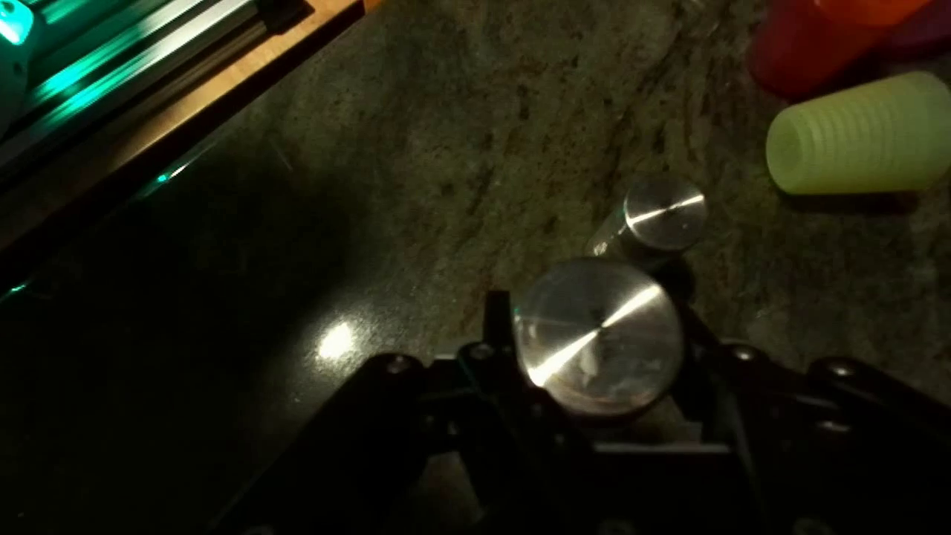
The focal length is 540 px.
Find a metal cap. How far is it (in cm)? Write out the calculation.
Position in the image: (600, 340)
Opposite edges: (531, 286), (669, 387)
Apparent size = √((669 − 531)² + (387 − 286)²) = 171 px
Real size ≈ 4.3 cm
Depth = focal length × real size ÷ apparent size = 540 × 4.3 ÷ 171 = 13.6 cm
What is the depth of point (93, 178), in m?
0.398
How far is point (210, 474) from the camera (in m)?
0.312
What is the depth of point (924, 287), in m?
0.373
